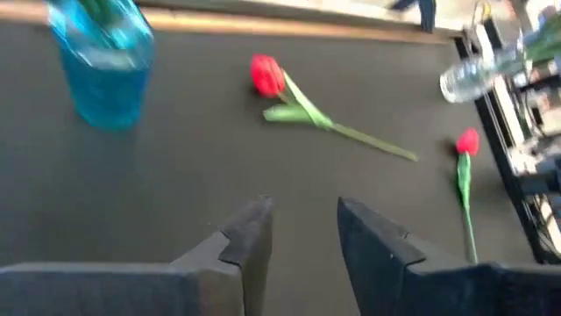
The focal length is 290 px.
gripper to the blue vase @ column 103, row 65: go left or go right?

left

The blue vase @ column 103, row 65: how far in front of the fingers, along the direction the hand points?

approximately 8.7 centimeters

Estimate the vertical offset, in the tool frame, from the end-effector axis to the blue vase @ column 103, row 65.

5.1 centimeters up

